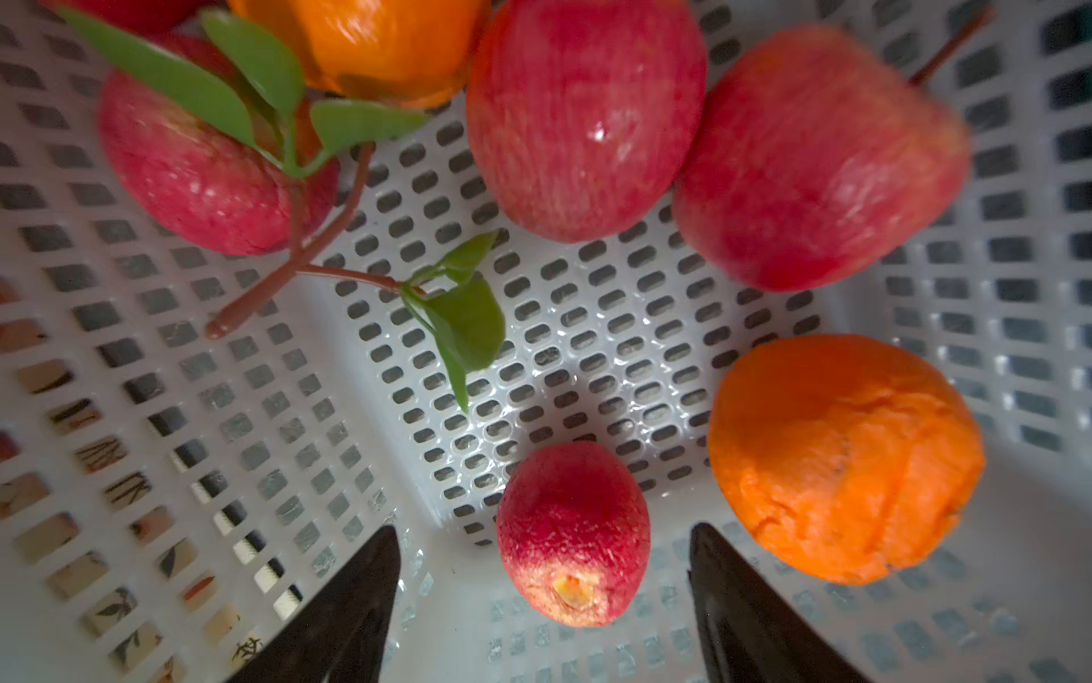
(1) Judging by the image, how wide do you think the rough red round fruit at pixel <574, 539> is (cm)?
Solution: 5.1 cm.
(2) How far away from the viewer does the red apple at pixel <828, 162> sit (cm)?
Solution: 7.5 cm.
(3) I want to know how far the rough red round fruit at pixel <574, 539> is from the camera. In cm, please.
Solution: 11.6 cm.
